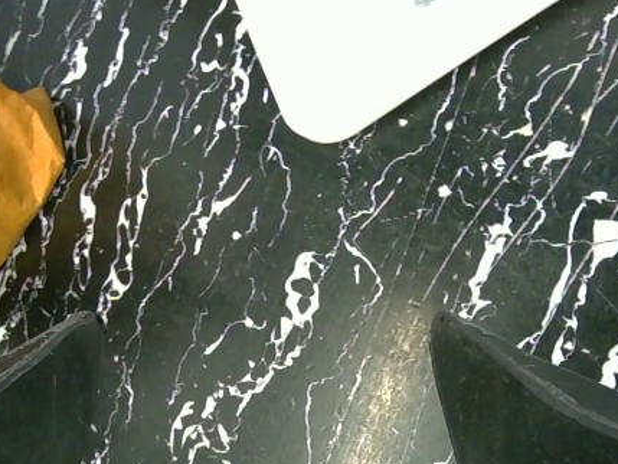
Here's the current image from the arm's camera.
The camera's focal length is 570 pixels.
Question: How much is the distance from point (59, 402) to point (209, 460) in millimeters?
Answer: 253 mm.

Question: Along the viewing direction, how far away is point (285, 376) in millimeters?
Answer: 328 mm.

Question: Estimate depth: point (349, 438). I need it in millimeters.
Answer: 301 mm.

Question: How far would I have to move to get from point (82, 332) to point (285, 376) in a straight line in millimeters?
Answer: 212 mm.

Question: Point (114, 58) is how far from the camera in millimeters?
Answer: 471 mm.

